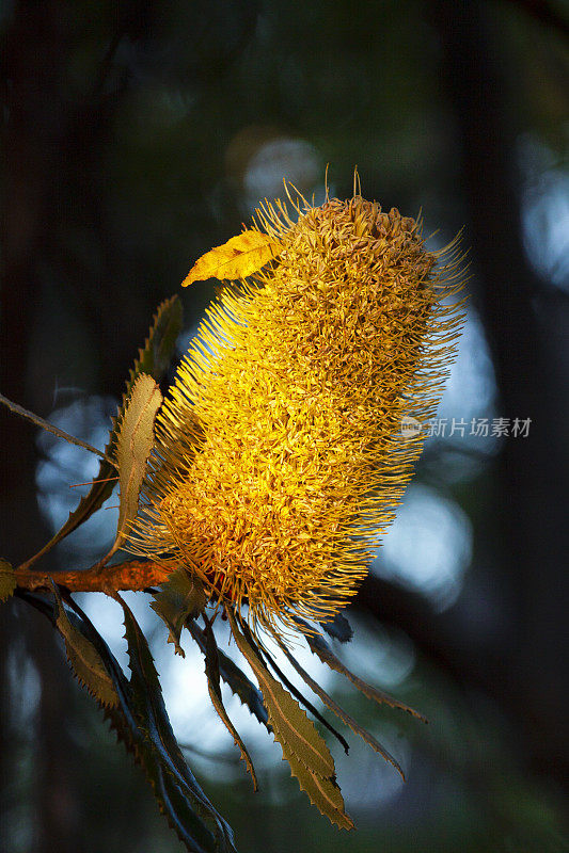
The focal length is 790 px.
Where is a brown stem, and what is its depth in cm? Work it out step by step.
Position in the image: (97, 578)
Edges: (16, 580), (168, 575)
Size in the image = √((168 - 16)² + (580 - 575)²) = 152 px
Actual size ≈ 4.5 cm
Distance from the camera = focal length · actual size / size in the image = 790 · 4.5 / 152 = 23.4 cm
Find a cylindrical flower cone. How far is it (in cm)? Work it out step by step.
Position in the image: (301, 411)
Edges: (221, 602), (381, 212)
Size in the image = √((381 - 221)² + (602 - 212)²) = 422 px
Actual size ≈ 11.9 cm
Distance from the camera = focal length · actual size / size in the image = 790 · 11.9 / 422 = 22.3 cm
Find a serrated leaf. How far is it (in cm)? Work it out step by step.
Position in the image: (143, 365)
Edges: (28, 563), (179, 301)
Size in the image = √((179 - 28)² + (563 - 301)²) = 302 px
Actual size ≈ 9.9 cm
Distance from the camera = focal length · actual size / size in the image = 790 · 9.9 / 302 = 25.9 cm
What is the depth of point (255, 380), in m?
0.219
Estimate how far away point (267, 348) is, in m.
0.219
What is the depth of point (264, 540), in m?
0.223
